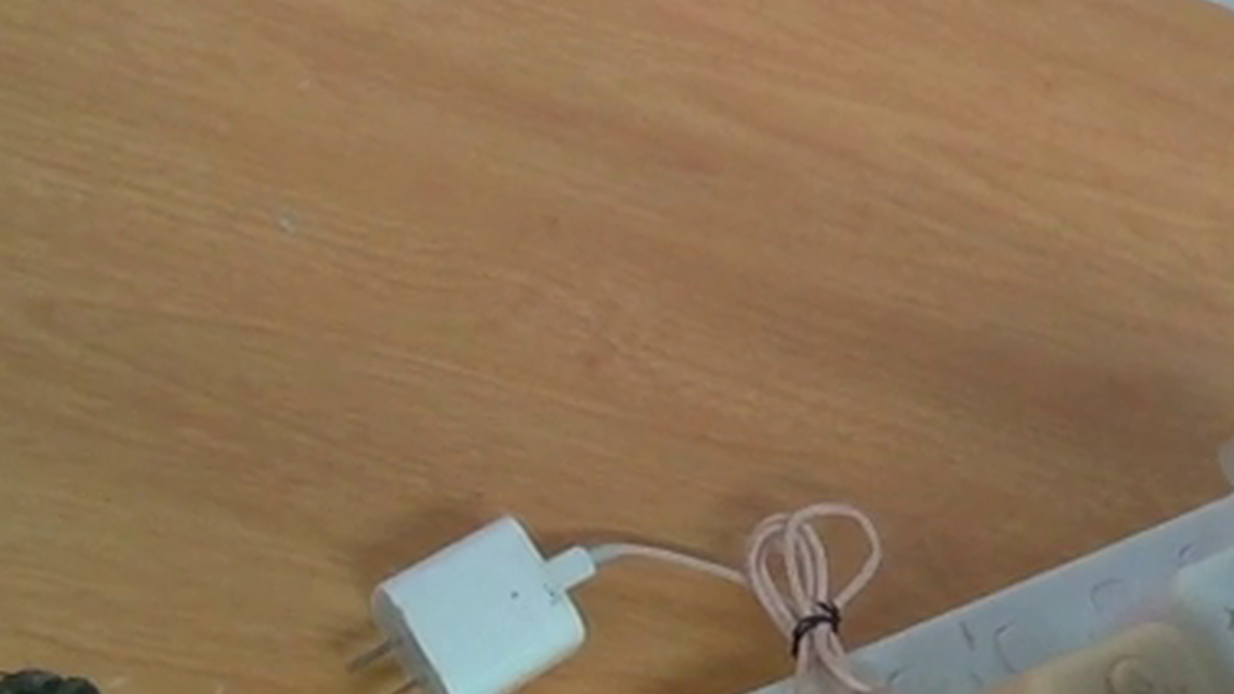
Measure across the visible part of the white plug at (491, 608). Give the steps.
True size ≈ 6.1 cm
Opposite edges: (400, 667), (584, 550)
Size in the image = √((584 - 400)² + (667 - 550)²) = 218 px
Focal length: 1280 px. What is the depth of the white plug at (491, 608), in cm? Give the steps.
Distance from the camera = focal length · true size / size in the image = 1280 · 6.1 / 218 = 35.8 cm
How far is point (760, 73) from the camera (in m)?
0.531
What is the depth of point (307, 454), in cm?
37.9
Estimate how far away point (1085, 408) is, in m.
0.489
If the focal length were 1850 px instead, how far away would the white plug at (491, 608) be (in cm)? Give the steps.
Distance from the camera = focal length · true size / size in the image = 1850 · 6.1 / 218 = 51.8 cm
